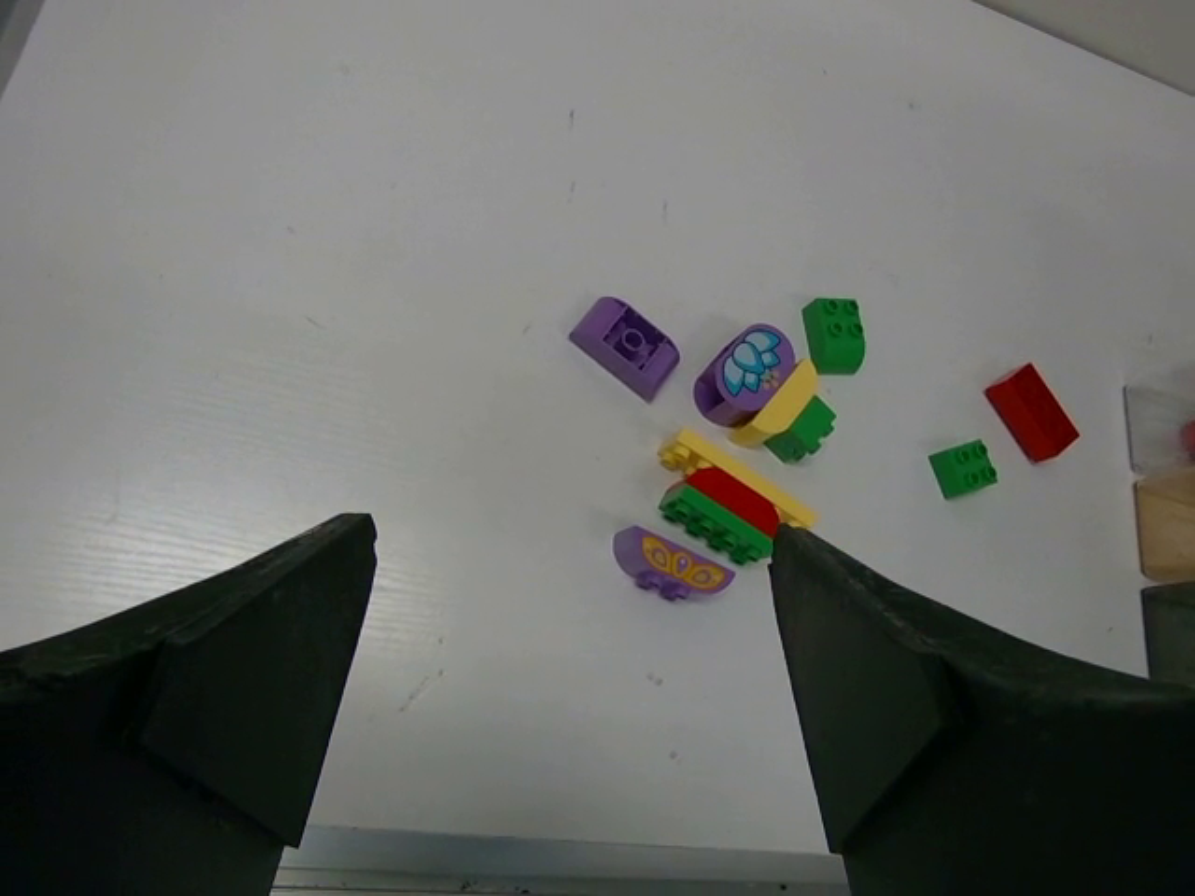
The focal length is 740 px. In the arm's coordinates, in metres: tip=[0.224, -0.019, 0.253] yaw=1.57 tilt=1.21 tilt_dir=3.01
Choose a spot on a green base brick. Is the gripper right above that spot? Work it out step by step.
Green base brick: pixel (706, 521)
Going straight down, the gripper lands at: (435, 625)
Offset right in the image: about 0.140 m
Offset up in the image: about 0.057 m
Image right, in the arm's axes = (cos(yaw), sin(yaw)) = (cos(1.57), sin(1.57)) = (0.001, 1.000)
Image up, in the arm's axes = (-sin(yaw), cos(yaw)) = (-1.000, 0.001)
Move = offset right * image right + offset up * image up = 0.140 * (0.001, 1.000) + 0.057 * (-1.000, 0.001) = (-0.057, 0.140) m
Goal = tip + move = (0.224, -0.019) + (-0.057, 0.140) = (0.167, 0.121) m
Distance to move = sqrt((-0.057)^2 + 0.140^2) = 0.151 m
Lined up (within 0.02 m)? 0.151 >= 0.02, so no
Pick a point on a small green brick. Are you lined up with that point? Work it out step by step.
Small green brick: pixel (835, 336)
Going straight down, the gripper lands at: (435, 625)
Offset right in the image: about 0.242 m
Offset up in the image: about 0.189 m
Image right, in the arm's axes = (cos(yaw), sin(yaw)) = (cos(1.57), sin(1.57)) = (0.001, 1.000)
Image up, in the arm's axes = (-sin(yaw), cos(yaw)) = (-1.000, 0.001)
Move = offset right * image right + offset up * image up = 0.242 * (0.001, 1.000) + 0.189 * (-1.000, 0.001) = (-0.189, 0.242) m
Goal = tip + move = (0.224, -0.019) + (-0.189, 0.242) = (0.035, 0.223) m
Distance to move = sqrt((-0.189)^2 + 0.242^2) = 0.307 m
Lined up (within 0.02 m)? 0.307 >= 0.02, so no
